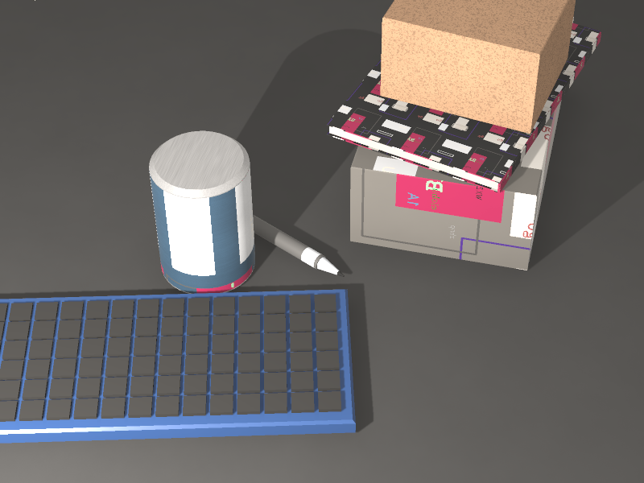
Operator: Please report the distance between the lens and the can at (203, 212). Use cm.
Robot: 102.9 cm
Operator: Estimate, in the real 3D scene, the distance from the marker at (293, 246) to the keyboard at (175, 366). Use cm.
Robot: 15.3 cm
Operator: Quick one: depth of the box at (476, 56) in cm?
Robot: 106.2 cm
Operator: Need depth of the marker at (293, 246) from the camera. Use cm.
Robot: 111.7 cm
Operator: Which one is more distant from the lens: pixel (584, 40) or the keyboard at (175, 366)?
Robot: Pixel (584, 40)
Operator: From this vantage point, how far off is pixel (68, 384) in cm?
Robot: 101.0 cm
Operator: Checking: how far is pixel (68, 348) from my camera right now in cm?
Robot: 103.5 cm
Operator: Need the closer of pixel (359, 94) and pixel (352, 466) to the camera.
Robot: Pixel (352, 466)
